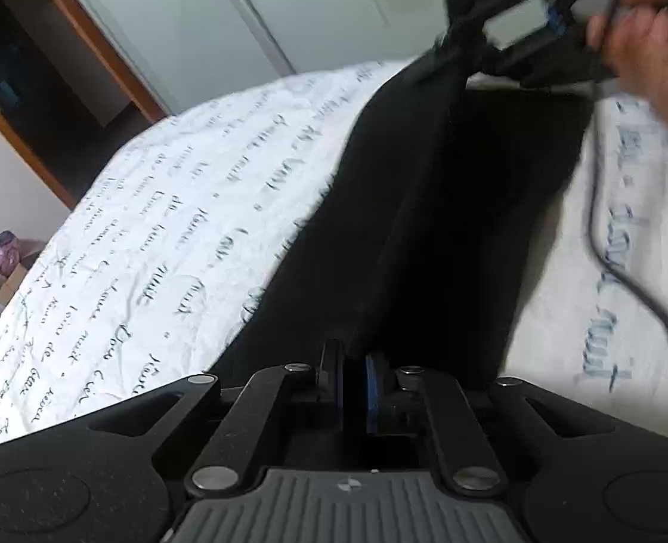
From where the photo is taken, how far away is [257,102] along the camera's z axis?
443 millimetres

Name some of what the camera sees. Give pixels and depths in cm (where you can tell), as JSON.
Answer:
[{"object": "black cable", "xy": [646, 298]}, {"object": "wooden-framed niche", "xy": [8, 54], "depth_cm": 241.2}]

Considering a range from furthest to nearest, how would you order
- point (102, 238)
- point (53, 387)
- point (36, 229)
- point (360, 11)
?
point (36, 229), point (360, 11), point (102, 238), point (53, 387)

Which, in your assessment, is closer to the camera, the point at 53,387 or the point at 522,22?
the point at 53,387

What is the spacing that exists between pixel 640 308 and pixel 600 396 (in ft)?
0.13

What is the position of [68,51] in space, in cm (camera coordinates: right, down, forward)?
(-213.3, -169.9, 275.2)

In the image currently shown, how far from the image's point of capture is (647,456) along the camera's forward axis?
60mm

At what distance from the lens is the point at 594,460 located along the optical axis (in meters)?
0.06

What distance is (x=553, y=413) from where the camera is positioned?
8.1 cm

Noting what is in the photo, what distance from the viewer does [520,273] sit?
0.18m

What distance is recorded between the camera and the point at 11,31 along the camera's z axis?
7.847 feet

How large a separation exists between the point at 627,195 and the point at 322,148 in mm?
214

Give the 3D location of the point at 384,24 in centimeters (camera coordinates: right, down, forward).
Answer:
(8.2, -41.2, 66.1)

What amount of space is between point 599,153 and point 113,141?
3.43m

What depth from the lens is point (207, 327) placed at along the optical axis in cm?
26.5

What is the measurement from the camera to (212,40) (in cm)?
94.3

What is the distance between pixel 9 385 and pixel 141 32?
110.2 cm

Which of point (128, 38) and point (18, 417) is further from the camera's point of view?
point (128, 38)
